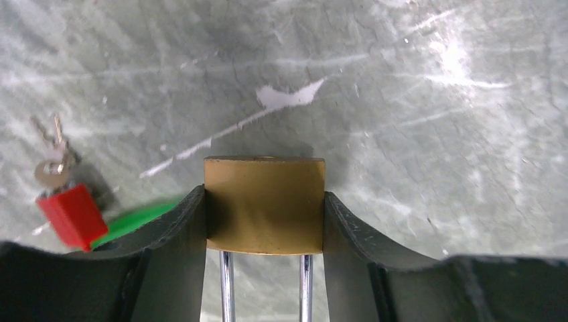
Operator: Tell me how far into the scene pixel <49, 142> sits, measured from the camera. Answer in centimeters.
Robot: 16.0cm
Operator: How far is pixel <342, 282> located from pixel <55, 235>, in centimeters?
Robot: 19.8cm
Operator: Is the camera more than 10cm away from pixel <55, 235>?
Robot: yes
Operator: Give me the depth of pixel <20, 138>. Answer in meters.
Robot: 0.161m
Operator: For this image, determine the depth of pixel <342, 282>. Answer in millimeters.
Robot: 94mm
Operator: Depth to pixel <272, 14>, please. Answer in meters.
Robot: 0.123m
